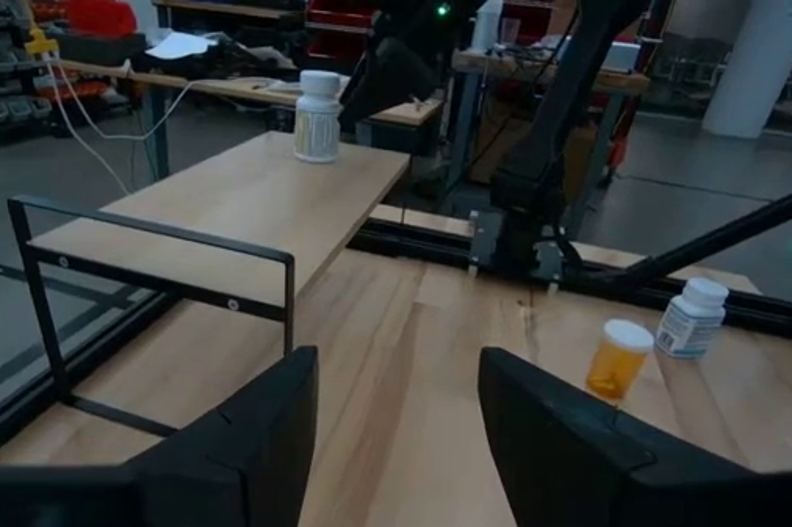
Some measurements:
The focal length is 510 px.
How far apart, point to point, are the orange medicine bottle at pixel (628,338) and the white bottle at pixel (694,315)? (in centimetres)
13.2 centimetres

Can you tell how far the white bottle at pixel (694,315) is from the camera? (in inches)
21.3 inches

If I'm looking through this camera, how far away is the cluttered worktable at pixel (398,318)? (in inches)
23.0 inches

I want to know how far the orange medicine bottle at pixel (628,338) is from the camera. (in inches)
18.4 inches

